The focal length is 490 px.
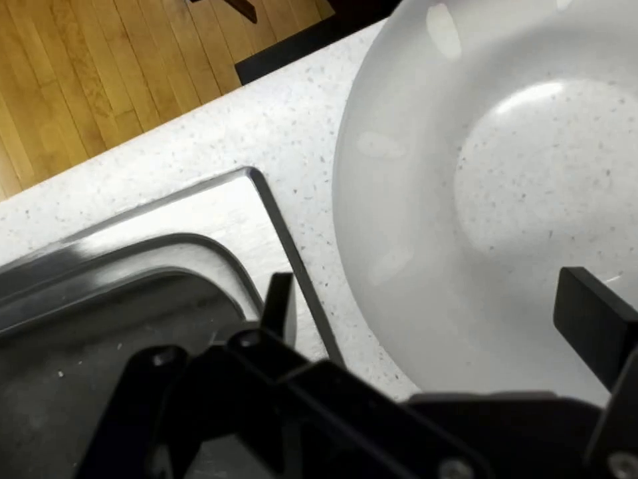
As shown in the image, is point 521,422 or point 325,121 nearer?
point 521,422

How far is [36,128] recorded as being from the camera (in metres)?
1.342

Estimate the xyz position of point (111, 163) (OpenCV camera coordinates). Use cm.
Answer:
(-12.7, -4.6, 30.4)

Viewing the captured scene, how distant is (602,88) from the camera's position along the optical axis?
0.241 m

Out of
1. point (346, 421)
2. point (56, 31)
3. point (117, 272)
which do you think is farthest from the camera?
point (56, 31)

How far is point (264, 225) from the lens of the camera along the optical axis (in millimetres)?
285

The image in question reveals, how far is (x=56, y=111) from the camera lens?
132.3 cm

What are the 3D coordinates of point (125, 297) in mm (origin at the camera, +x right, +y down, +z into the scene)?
(-127, 38, 324)

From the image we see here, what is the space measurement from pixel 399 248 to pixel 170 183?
0.143 m

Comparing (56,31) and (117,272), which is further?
(56,31)

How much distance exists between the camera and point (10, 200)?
0.324 m

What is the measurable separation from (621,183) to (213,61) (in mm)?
1127

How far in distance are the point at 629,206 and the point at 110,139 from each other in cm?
129.1

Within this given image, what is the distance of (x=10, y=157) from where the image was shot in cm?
137.1

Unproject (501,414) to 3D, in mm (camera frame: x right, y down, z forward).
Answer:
(35, 34, 93)

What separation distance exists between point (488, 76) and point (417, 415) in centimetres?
21.0

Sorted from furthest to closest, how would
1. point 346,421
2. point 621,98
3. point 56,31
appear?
point 56,31, point 621,98, point 346,421

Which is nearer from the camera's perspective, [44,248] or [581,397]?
[581,397]

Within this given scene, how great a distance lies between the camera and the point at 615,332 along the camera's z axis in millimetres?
126

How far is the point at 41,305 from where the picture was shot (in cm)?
32.6

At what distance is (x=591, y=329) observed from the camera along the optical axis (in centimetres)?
13.7

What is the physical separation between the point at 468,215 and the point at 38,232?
270 millimetres

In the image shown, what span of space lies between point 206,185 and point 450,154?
141 mm
